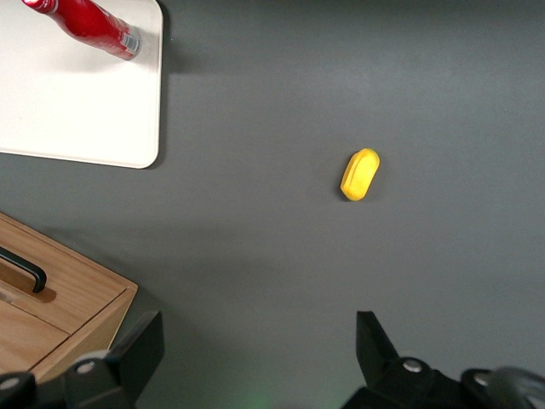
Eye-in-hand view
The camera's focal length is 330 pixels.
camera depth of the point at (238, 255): 56.9cm
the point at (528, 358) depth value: 58.3cm
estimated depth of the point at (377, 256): 55.7cm
